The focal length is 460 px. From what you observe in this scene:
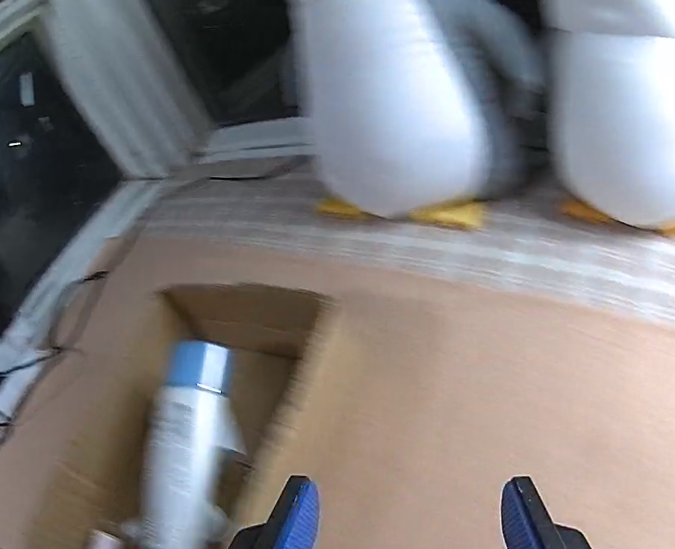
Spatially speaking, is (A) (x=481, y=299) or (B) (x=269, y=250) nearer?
(A) (x=481, y=299)

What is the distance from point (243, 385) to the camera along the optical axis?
1.019 feet

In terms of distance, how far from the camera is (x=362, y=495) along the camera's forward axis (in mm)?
232

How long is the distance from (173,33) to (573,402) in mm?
632

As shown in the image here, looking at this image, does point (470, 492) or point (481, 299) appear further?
point (481, 299)

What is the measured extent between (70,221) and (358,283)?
49.8 cm

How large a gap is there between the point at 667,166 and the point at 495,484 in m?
0.224

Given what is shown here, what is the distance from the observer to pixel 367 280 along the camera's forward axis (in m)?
0.346

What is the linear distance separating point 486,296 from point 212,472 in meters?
0.204

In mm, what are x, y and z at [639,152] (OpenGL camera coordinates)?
(182, 87, -238)

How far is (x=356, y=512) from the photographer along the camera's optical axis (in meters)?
0.226

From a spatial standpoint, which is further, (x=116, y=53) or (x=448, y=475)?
(x=116, y=53)

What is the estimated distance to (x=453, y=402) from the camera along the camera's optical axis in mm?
251

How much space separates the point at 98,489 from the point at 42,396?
224 mm

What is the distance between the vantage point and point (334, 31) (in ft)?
0.963

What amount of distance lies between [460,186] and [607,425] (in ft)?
0.661

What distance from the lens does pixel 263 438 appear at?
27.3 cm

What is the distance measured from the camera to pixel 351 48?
29.3 cm

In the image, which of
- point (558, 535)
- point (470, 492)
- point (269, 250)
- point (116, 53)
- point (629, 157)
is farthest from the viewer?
point (116, 53)

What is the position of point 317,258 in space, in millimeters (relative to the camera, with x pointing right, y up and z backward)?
(-17, 14, -386)

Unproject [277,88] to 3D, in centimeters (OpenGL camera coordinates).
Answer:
(-8.1, 23.8, -55.1)

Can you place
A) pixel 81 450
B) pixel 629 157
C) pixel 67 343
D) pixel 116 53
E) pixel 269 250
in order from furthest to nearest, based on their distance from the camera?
pixel 116 53, pixel 67 343, pixel 269 250, pixel 81 450, pixel 629 157

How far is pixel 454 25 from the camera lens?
0.272 metres
